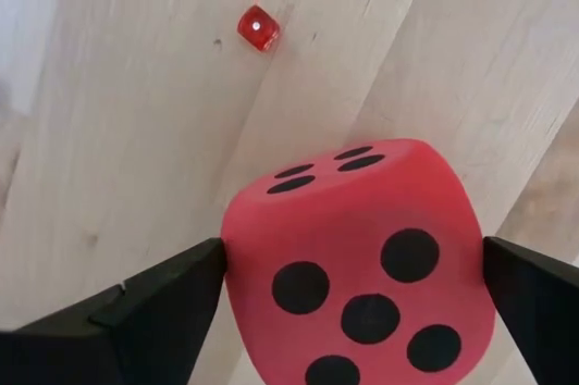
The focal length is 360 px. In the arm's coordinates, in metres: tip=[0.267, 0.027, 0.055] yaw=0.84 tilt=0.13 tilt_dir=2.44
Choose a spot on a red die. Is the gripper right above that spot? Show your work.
Red die: at (353, 266)
Spot straight below the gripper: (358, 253)
Error right in the image ≈ -0.002 m
Error up in the image ≈ -0.001 m
Image right, in the arm's axes = (cos(yaw), sin(yaw)) = (cos(0.84), sin(0.84)) = (0.667, 0.745)
Image up, in the arm's axes = (-sin(yaw), cos(yaw)) = (-0.745, 0.667)
Move = error right × image right + error up × image up = -0.002 × (0.667, 0.745) + (-0.001) × (-0.745, 0.667) = (-0.001, -0.002) m
New position = tip + move = (0.267, 0.027) + (-0.001, -0.002) = (0.266, 0.025) m
Distance to move = √((-0.001)² + (-0.002)²) = 0.002 m
Lined up (within 0.02 m)? 0.002 < 0.02, so yes
